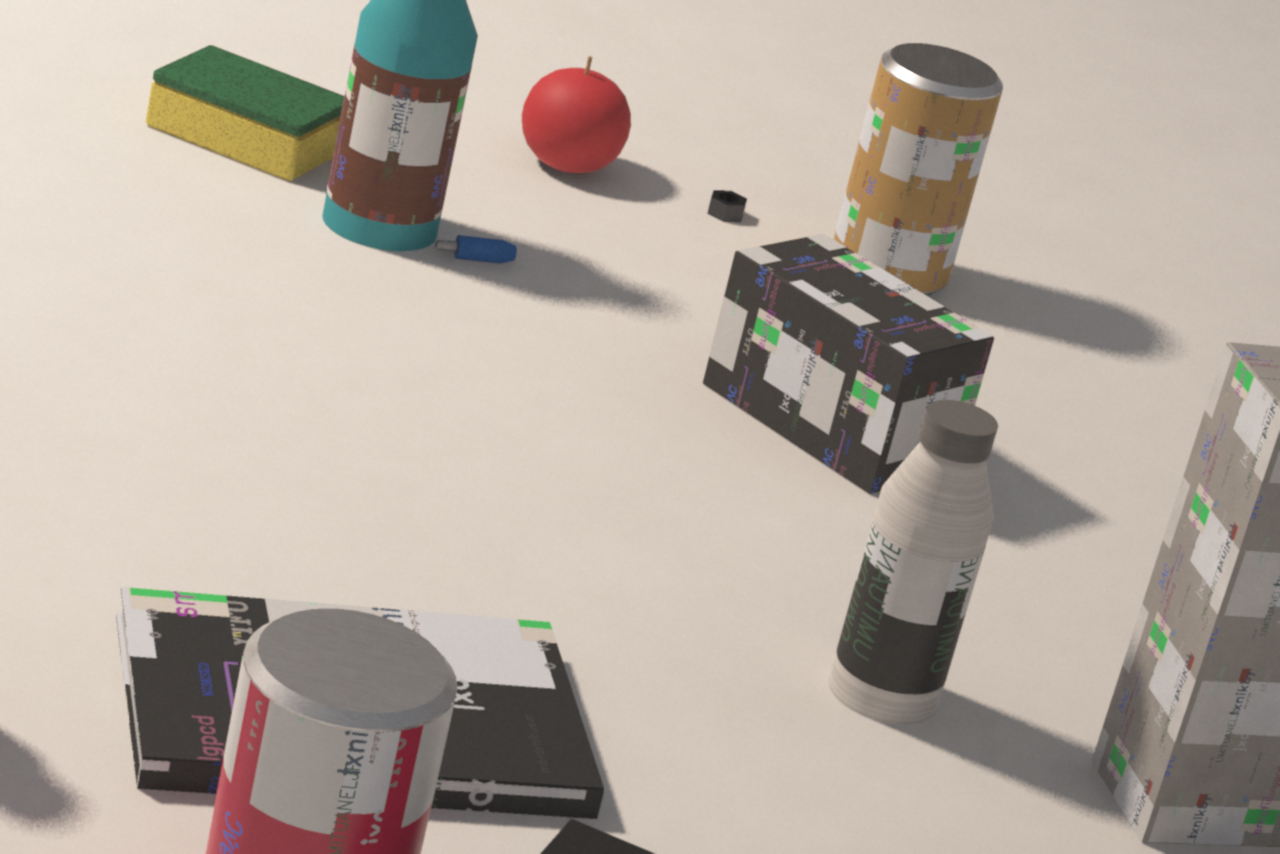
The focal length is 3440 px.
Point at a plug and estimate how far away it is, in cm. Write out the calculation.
Pixel: (479, 249)
Opposite edges: (435, 244), (516, 253)
Size in the image = √((516 − 435)² + (253 − 244)²) = 81 px
True size ≈ 4.2 cm
Depth = focal length × true size / size in the image = 3440 × 4.2 / 81 = 178.4 cm
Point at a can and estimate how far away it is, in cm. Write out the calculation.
Pixel: (919, 162)
Opposite edges: (857, 149), (976, 182)
Size in the image = √((976 − 857)² + (182 − 149)²) = 123 px
True size ≈ 6.5 cm
Depth = focal length × true size / size in the image = 3440 × 6.5 / 123 = 181.8 cm
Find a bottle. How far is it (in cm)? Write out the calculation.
Pixel: (918, 570)
Opposite edges: (876, 719), (966, 403)
Size in the image = √((966 − 876)² + (719 − 403)²) = 329 px
True size ≈ 13.9 cm
Depth = focal length × true size / size in the image = 3440 × 13.9 / 329 = 145.3 cm
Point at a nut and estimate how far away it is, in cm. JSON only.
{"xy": [727, 206], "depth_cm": 186.8}
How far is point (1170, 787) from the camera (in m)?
1.38
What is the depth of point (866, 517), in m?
1.60
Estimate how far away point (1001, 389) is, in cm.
175.5
